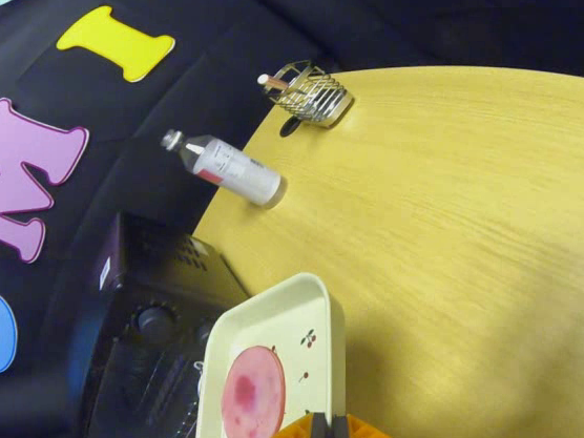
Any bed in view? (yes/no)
No
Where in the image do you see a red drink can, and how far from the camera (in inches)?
The camera can't see the red drink can from here.
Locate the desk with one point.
(485, 235)
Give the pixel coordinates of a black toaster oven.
(139, 362)
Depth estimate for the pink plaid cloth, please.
I can't spot any pink plaid cloth.
